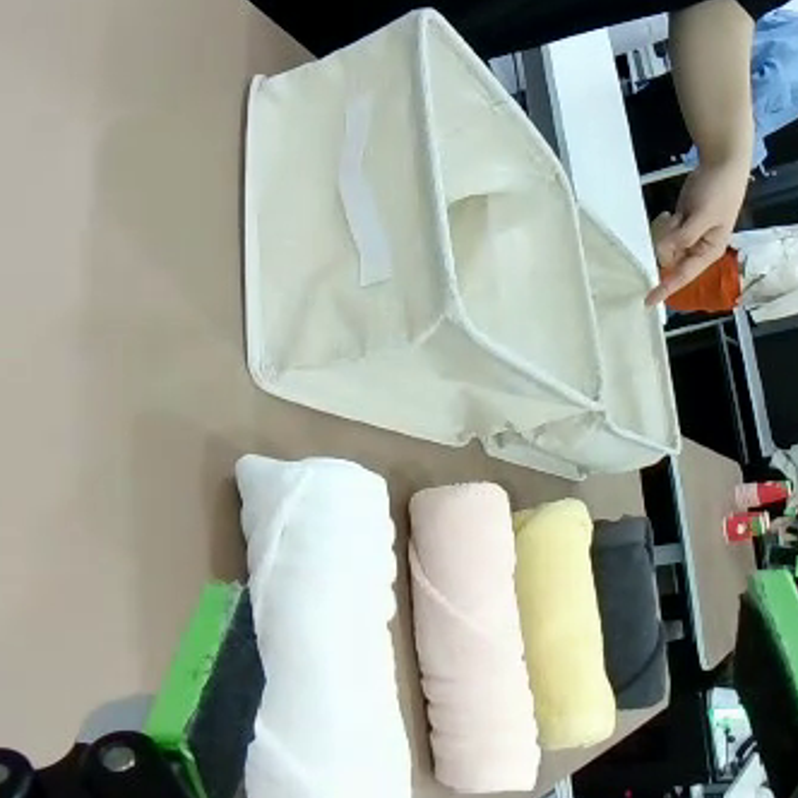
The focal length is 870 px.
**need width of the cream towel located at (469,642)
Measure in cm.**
roughly 7.3 centimeters

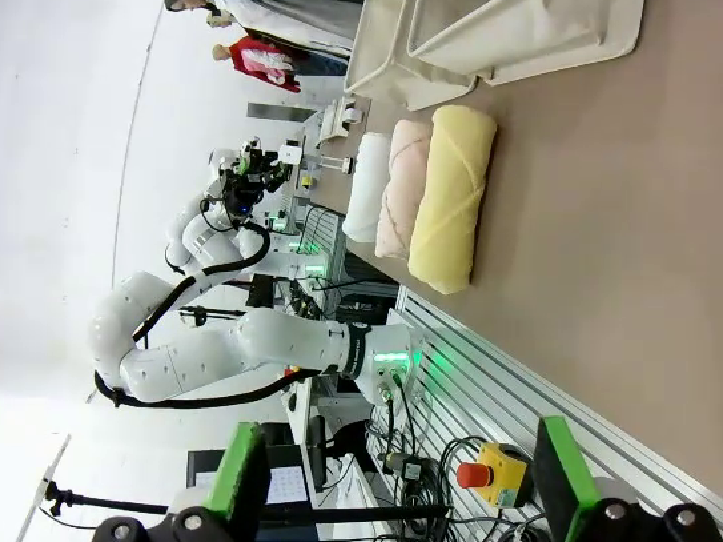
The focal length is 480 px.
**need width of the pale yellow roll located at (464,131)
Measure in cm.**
roughly 6.9 centimeters

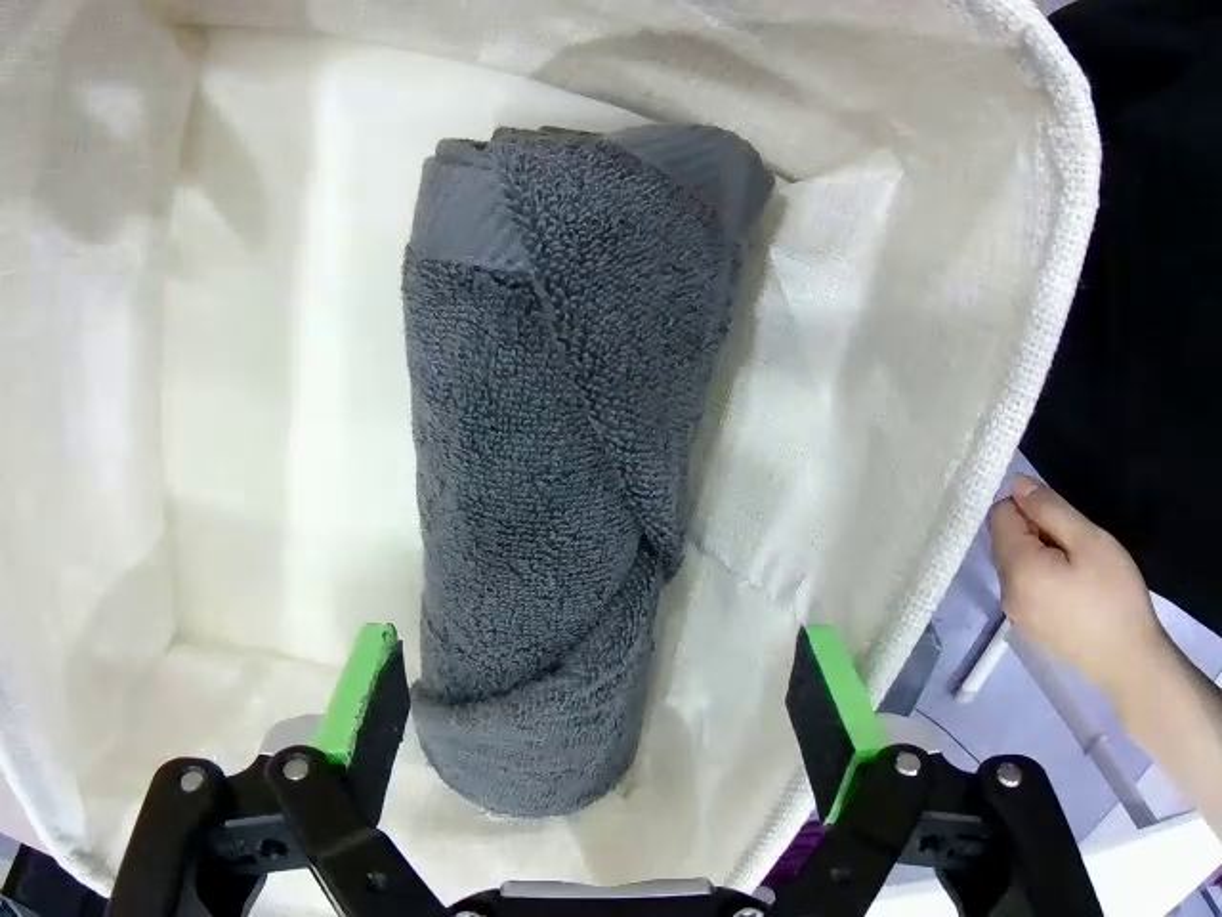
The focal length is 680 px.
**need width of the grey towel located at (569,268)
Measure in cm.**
roughly 6.7 centimeters

